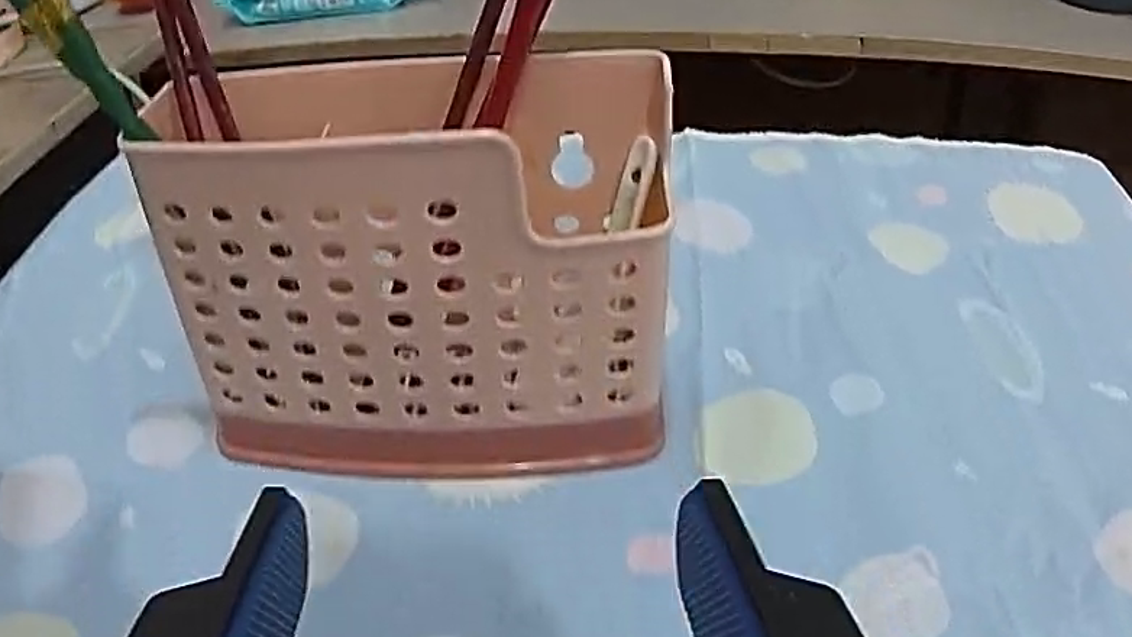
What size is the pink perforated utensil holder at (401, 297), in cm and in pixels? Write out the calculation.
Physical span ≈ 17.7 cm
Edges: (169, 278), (668, 258)
Span in the image = sqrt((668 - 169)^2 + (278 - 258)^2) = 499 px
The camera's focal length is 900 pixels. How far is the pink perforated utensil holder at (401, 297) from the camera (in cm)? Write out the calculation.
Depth = focal length * physical span / span in the image = 900 * 17.7 / 499 = 31.9 cm
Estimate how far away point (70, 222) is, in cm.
53.0
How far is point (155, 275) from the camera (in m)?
0.469
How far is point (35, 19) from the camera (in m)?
0.252
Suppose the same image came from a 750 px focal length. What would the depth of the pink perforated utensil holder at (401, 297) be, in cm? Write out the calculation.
Depth = focal length * physical span / span in the image = 750 * 17.7 / 499 = 26.6 cm
